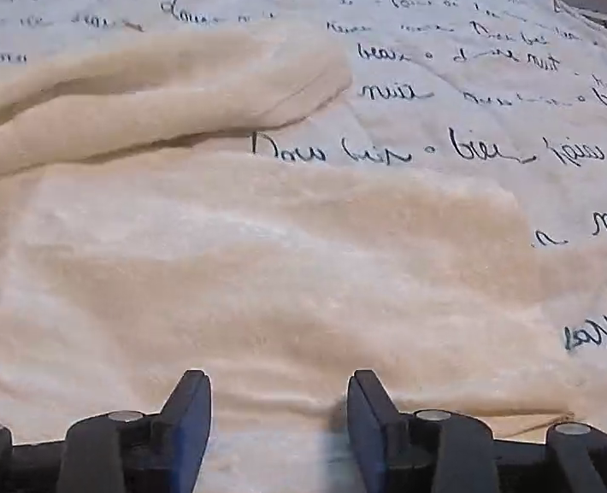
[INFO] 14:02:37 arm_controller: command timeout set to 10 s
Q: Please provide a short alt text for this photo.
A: Gripper above beige cloth on script-patterned fabric
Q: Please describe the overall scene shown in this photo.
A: A beige cloth lies on a pale surface printed or written with dark cursive script. Part of the cloth forms a thick fold toward the upper left, while the rest is spread out with soft wrinkles. The two dark jaws of a gripper are visible along the bottom edge.
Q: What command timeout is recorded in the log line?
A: 10 s
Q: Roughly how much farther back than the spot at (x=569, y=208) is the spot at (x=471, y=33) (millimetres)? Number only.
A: 205
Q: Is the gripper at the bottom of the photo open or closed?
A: The gripper is open, with a clear gap between its two jaws.
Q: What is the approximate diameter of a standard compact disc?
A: About 12 centimetres
